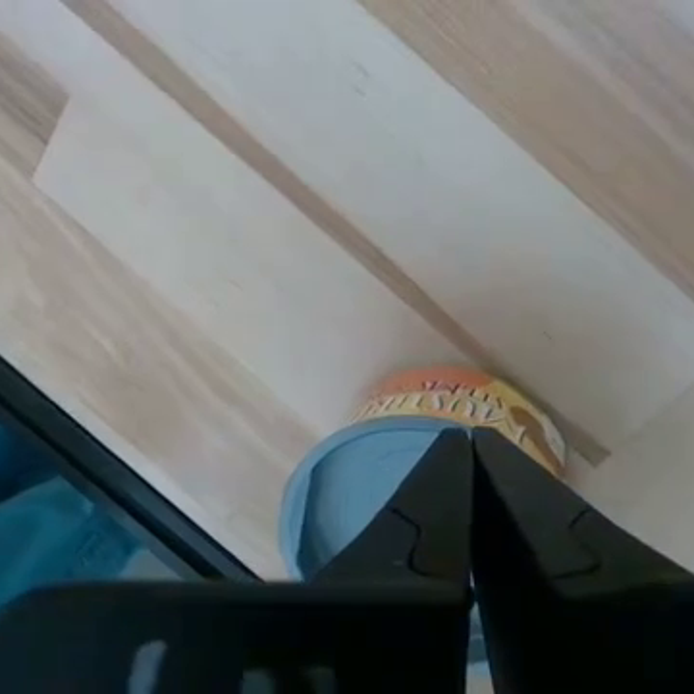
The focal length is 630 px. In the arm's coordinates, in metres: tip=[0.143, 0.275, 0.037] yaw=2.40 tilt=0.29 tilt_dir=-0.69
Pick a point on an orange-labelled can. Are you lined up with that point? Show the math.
Orange-labelled can: at (453, 409)
Where the gripper would land: (509, 347)
Error right in the image ≈ -0.008 m
Error up in the image ≈ -0.006 m
Image right, in the arm's axes = (cos(yaw), sin(yaw)) = (cos(2.40), sin(2.40)) = (-0.737, 0.675)
Image up, in the arm's axes = (-sin(yaw), cos(yaw)) = (-0.675, -0.737)
Move = error right * image right + error up * image up = -0.008 * (-0.737, 0.675) + (-0.006) * (-0.675, -0.737) = (0.010, -0.001) m
Goal = tip + move = (0.143, 0.275) + (0.010, -0.001) = (0.153, 0.274) m
Length of the move = sqrt(0.010^2 + (-0.001)^2) = 0.010 m
Lined up (within 0.02 m)? 0.010 < 0.02, so yes
